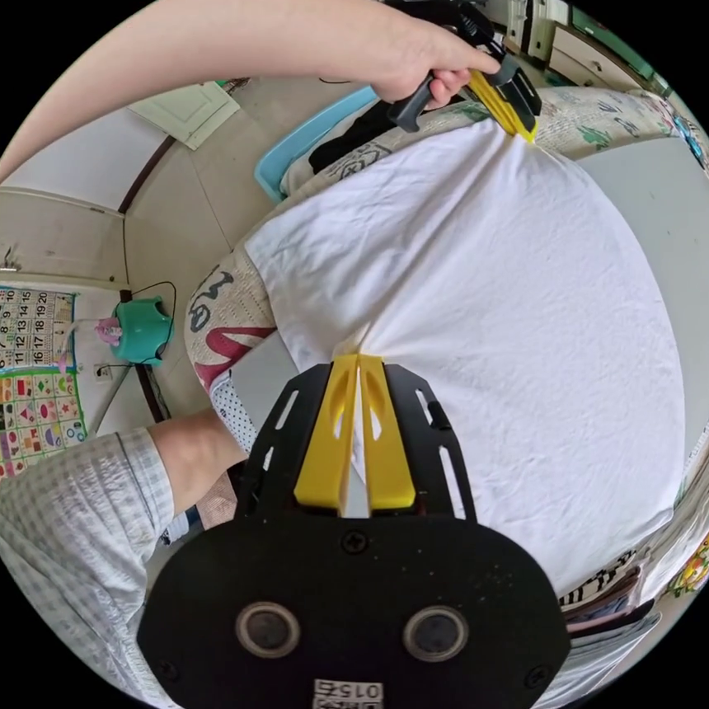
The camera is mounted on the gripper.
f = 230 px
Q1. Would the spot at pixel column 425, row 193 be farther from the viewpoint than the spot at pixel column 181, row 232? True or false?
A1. false

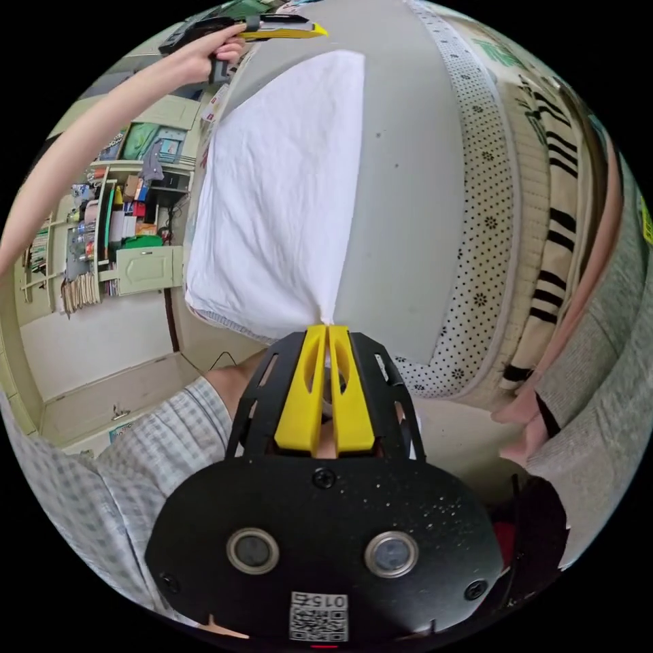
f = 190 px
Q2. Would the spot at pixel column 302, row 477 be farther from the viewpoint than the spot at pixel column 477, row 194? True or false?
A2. false

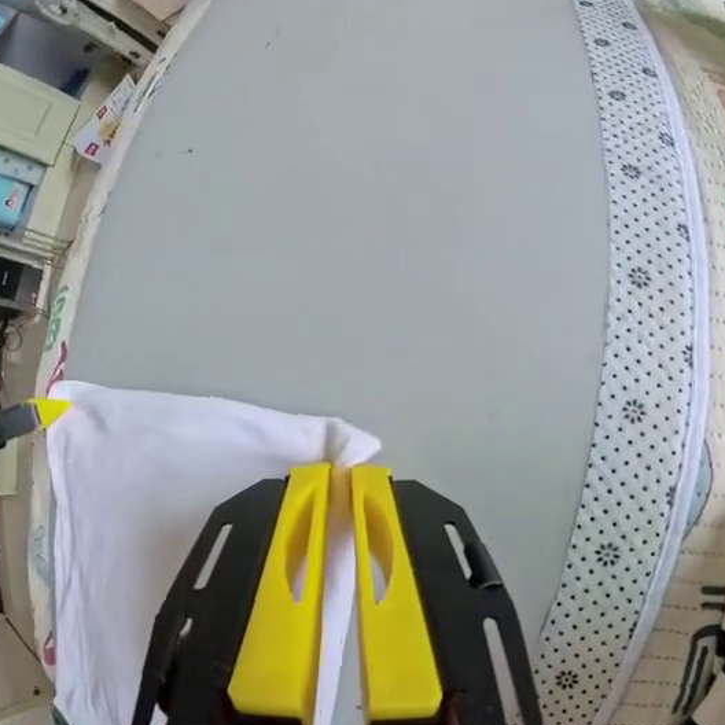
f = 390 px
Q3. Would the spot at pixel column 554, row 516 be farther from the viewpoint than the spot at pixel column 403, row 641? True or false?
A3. true

